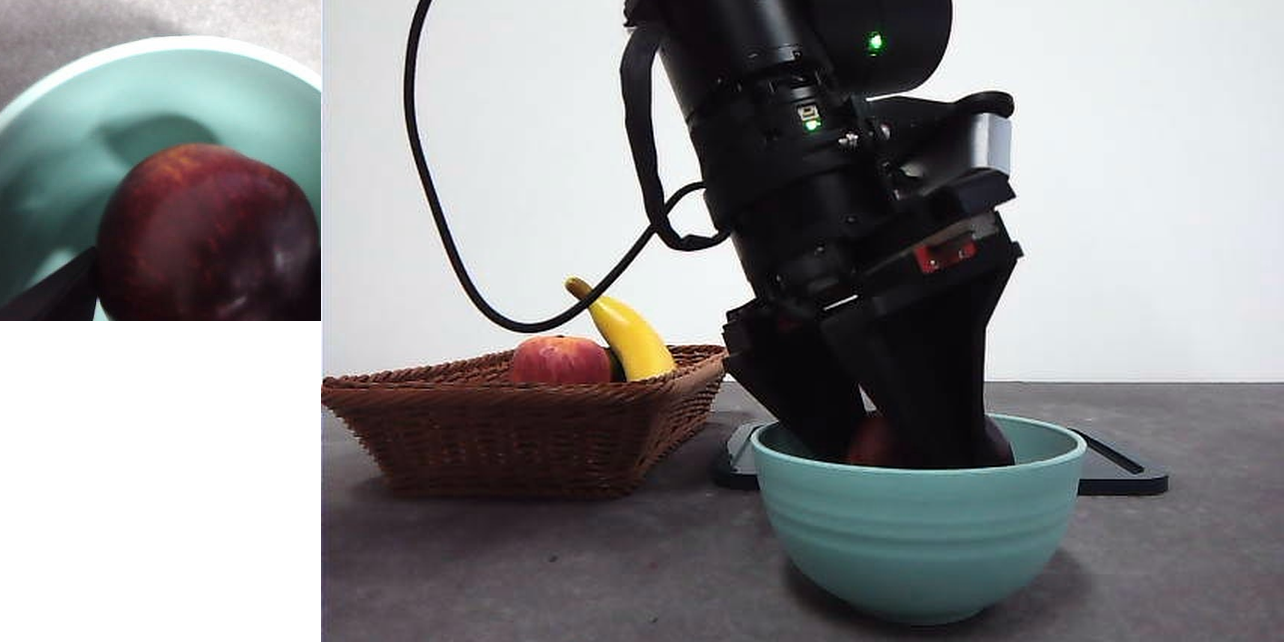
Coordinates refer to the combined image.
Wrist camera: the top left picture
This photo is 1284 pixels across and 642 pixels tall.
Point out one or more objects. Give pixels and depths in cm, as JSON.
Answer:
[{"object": "plum", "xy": [207, 257], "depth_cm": 8.8}]

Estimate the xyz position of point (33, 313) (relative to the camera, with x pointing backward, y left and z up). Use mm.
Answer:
(-88, 26, -31)

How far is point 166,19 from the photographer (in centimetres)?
15.4

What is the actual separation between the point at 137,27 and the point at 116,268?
9.2cm

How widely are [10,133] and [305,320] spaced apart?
8.2 centimetres

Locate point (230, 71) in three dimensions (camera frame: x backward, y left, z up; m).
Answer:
(-0.109, -0.019, 0.024)

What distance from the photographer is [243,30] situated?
157 millimetres

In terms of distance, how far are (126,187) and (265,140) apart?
0.05m

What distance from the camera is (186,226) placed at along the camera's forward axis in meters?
0.09

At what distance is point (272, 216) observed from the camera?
92 millimetres

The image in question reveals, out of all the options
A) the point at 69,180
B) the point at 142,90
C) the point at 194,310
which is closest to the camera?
the point at 194,310

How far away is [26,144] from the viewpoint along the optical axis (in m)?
0.11

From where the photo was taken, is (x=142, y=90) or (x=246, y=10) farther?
(x=246, y=10)

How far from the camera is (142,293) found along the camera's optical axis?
0.302 feet

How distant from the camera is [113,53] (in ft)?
0.32

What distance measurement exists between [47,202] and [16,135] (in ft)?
0.12

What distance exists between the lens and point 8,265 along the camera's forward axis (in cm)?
12.3

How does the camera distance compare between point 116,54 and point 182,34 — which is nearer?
point 116,54
